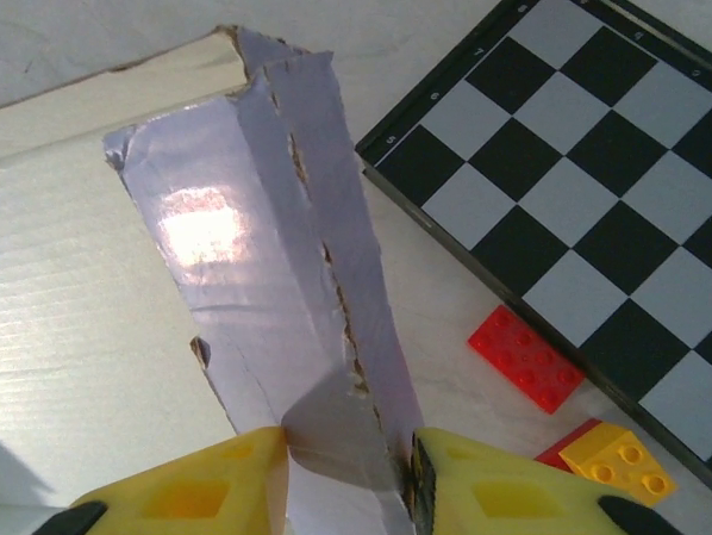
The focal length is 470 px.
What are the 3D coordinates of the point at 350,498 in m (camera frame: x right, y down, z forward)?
(-0.001, 0.047, 0.095)

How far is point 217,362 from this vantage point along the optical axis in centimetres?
9.2

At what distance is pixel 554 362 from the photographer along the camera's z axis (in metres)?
0.276

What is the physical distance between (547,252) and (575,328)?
0.148 ft

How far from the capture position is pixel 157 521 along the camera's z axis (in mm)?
59

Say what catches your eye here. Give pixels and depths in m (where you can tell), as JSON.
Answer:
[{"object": "white panel", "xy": [73, 310]}, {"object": "checkerboard", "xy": [561, 167], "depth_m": 0.279}, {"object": "red brick", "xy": [525, 358], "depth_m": 0.280}, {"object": "yellow brick", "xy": [609, 459], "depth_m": 0.230}]

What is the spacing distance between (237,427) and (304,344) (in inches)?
1.31

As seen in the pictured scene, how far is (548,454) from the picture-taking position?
278mm

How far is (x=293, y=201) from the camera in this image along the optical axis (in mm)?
71

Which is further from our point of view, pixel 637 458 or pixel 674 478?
pixel 674 478

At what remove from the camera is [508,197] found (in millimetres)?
281

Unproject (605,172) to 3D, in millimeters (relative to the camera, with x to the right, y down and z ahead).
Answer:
(144, -55, 274)

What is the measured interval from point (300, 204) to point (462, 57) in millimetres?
275

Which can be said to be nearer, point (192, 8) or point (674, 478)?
point (674, 478)

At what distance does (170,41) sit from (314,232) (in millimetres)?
403

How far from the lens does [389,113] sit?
0.303 m

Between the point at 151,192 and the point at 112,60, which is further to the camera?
the point at 112,60

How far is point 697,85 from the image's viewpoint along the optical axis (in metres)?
0.276
